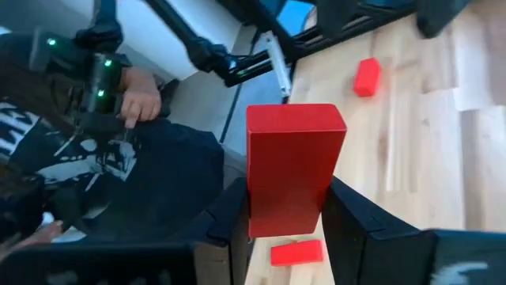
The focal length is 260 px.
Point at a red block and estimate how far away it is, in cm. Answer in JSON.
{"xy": [296, 131], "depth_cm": 7.5}
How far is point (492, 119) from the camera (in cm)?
31.2
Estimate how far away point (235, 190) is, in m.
0.091
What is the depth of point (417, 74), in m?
0.406
